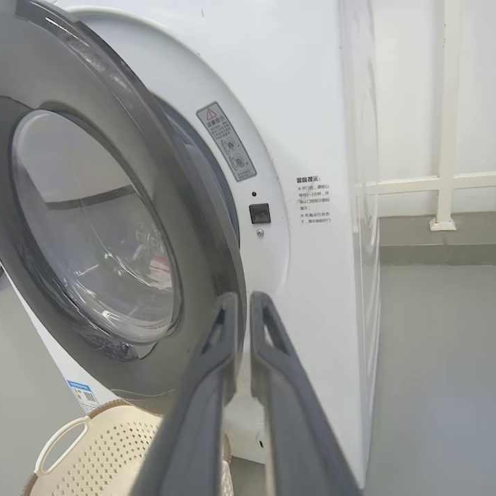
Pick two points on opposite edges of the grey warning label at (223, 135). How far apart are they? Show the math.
True span ≈ 7.7 cm
Endpoints: (206, 107), (249, 177)
Apparent span = √((249 - 206)² + (177 - 107)²) = 82 px
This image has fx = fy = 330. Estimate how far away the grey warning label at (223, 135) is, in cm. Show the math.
Depth = focal length · true span / apparent span = 330 · 7.7 / 82 = 31.0 cm
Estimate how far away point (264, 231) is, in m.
0.35
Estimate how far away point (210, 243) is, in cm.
21.1
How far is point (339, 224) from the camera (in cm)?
30.1
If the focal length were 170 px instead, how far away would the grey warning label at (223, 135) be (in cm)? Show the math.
Depth = focal length · true span / apparent span = 170 · 7.7 / 82 = 16.0 cm
